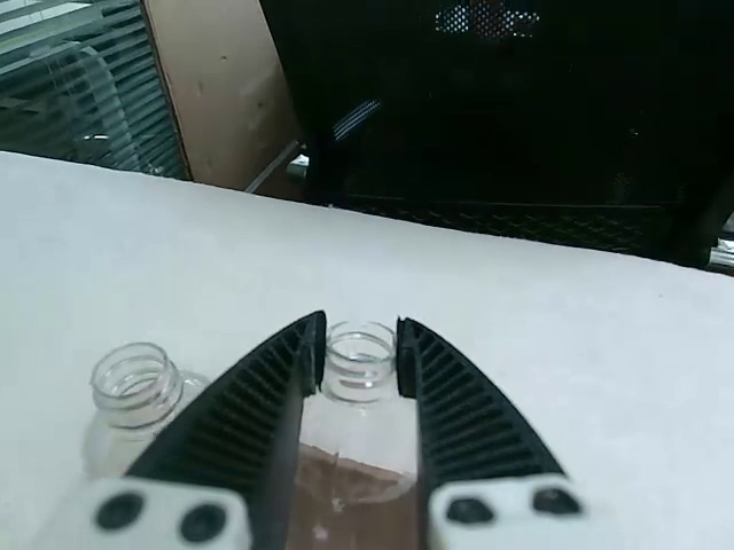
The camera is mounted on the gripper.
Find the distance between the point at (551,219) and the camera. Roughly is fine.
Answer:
21 inches
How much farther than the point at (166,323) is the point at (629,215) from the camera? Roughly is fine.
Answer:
8 inches
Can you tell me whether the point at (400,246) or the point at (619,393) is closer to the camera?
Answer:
the point at (619,393)
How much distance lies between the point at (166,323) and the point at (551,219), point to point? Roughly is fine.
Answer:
15 inches
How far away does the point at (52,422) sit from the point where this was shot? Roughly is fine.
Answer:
10 inches
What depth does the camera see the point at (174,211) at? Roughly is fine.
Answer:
17 inches
